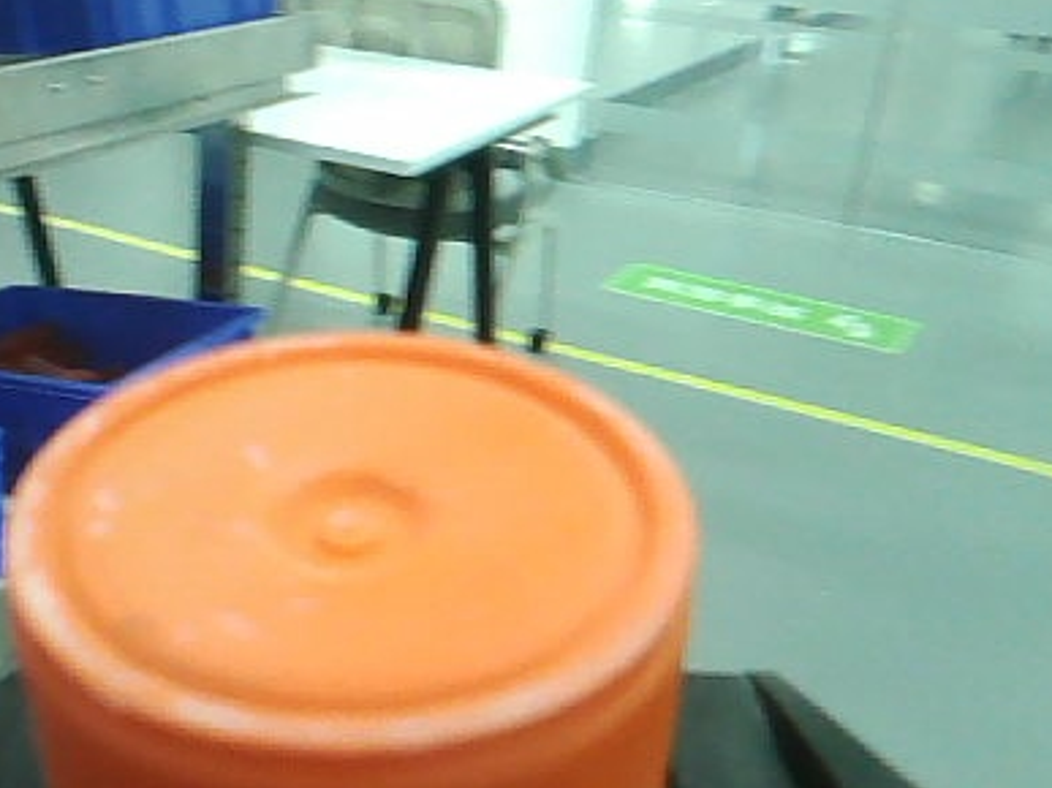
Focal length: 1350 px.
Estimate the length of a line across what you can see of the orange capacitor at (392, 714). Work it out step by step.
True size ≈ 4.0 cm
Edge pixels: (33, 714), (678, 714)
Size in the image = 678 − 33 = 645 px
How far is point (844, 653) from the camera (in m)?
2.756
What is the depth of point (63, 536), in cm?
8.6
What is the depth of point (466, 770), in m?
0.074
